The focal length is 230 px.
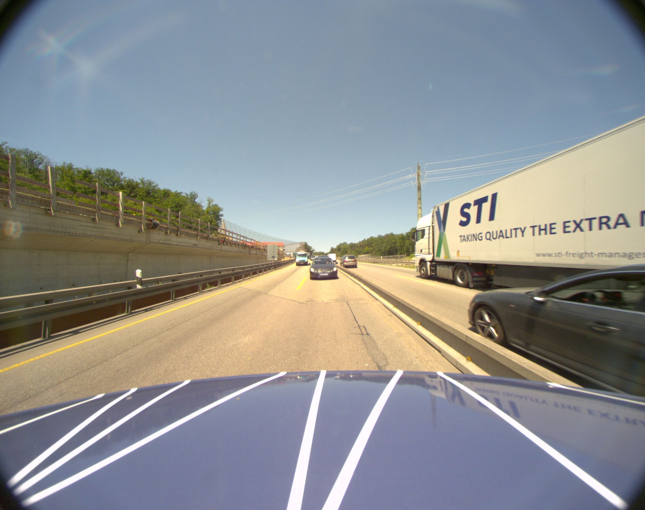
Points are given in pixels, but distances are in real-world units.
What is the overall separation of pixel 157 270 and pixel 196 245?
3.57 metres

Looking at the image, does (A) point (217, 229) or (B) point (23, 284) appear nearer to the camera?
(B) point (23, 284)

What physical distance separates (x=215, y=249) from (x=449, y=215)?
761 inches

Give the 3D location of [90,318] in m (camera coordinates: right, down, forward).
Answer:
(-6.44, 1.68, 6.26)

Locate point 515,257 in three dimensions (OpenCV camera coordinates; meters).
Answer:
(5.87, -0.01, 6.94)

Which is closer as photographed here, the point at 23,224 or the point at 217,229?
the point at 23,224

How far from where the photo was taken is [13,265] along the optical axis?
25.7 feet

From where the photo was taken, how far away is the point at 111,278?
37.9 ft

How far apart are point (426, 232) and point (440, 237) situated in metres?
1.68

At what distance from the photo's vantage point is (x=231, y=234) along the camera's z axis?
25318 mm

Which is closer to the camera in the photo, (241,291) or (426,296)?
(426,296)

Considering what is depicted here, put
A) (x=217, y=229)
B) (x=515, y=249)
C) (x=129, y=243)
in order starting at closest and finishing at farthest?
(x=515, y=249)
(x=129, y=243)
(x=217, y=229)

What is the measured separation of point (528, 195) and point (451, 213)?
388 centimetres

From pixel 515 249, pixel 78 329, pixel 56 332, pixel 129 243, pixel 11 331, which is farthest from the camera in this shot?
pixel 129 243

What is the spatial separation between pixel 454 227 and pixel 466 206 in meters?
1.14

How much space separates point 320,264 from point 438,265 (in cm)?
796

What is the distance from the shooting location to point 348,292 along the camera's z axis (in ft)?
33.8

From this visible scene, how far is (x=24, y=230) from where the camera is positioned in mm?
7334

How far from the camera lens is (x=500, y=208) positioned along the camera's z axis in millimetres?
7500

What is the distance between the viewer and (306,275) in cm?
1914

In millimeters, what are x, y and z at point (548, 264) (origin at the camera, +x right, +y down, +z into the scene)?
(5856, 186, 5897)

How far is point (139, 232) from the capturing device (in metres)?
12.0

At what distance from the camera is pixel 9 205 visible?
6.88 metres
